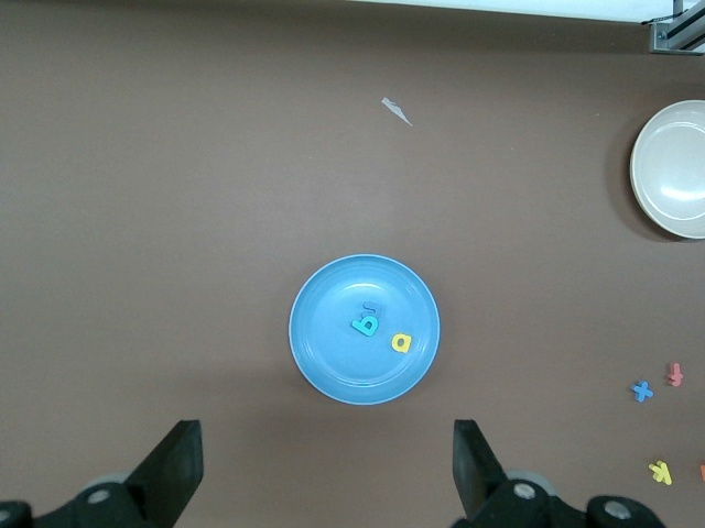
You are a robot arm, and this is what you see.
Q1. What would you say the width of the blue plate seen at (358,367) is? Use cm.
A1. around 19.7cm

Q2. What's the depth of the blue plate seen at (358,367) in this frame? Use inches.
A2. around 22.7in

